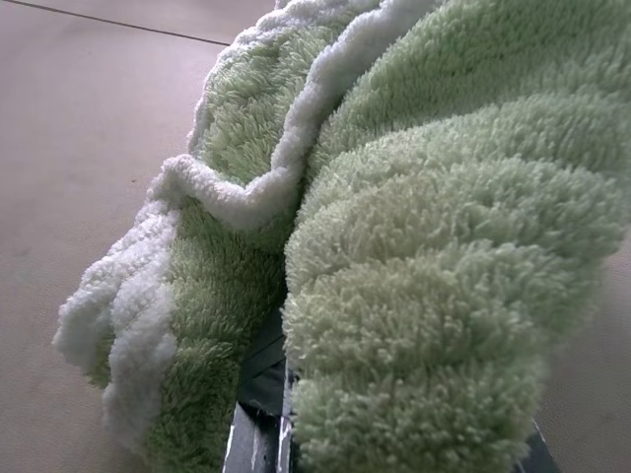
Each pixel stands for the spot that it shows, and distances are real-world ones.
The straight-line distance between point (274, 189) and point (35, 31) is 32.5 cm.
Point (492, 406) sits 5.0 cm from the camera.
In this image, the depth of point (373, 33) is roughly 7.2 cm.
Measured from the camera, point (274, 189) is 7.7 cm away.
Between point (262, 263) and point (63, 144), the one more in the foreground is point (262, 263).
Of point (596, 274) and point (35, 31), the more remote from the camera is point (35, 31).
